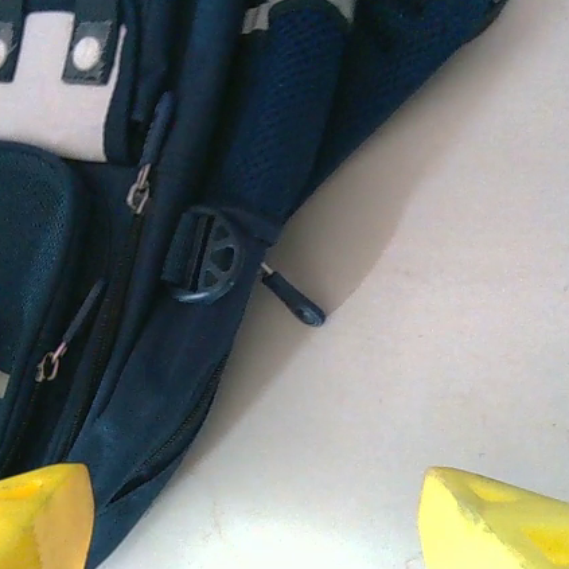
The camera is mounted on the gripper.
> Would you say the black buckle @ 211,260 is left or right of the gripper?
Pretty sure it's left.
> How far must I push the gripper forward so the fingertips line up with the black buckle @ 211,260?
Close to 93 millimetres.
